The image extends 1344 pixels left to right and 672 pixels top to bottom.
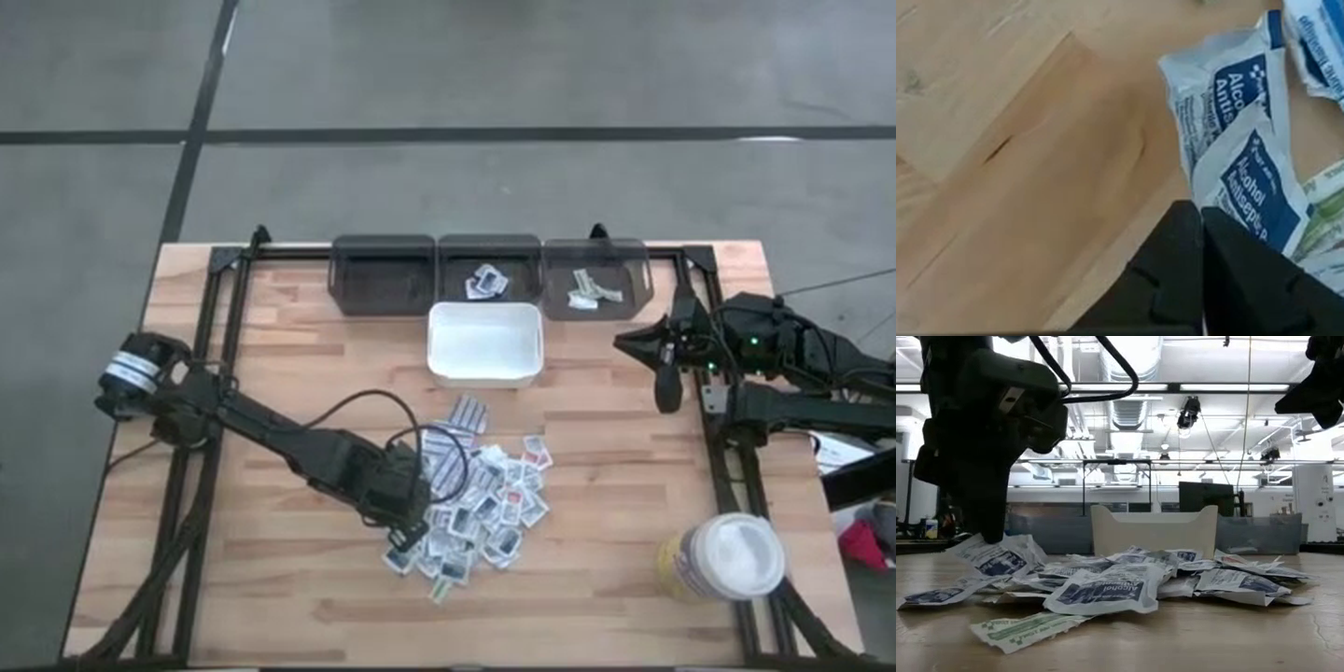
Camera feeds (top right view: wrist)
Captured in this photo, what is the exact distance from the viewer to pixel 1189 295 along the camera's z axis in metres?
0.07

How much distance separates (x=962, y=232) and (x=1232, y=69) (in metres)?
0.08

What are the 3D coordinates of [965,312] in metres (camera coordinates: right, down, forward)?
(-0.040, 0.037, 0.140)

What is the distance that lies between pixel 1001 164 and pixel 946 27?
1.37 inches

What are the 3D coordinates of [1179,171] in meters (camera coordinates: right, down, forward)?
(0.016, 0.001, 0.138)

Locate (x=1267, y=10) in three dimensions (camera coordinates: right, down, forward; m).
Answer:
(0.038, -0.041, 0.130)

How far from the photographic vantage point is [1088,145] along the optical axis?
133 millimetres

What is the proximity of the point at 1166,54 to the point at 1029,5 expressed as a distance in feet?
0.12

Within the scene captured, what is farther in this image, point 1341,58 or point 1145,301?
point 1341,58

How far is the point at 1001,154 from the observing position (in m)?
0.13

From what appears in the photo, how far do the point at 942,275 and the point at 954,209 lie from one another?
0.02 m

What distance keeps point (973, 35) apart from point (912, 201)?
4.3 cm

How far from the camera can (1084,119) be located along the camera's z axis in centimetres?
13.1

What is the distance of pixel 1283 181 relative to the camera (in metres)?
0.14

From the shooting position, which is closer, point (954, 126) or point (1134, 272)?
point (1134, 272)

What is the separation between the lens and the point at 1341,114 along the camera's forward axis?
140 mm

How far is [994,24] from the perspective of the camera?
0.401ft

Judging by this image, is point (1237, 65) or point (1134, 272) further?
point (1237, 65)

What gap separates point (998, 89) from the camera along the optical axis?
0.13 meters

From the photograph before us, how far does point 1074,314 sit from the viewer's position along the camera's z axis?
14.5cm

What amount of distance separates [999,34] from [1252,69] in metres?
0.06
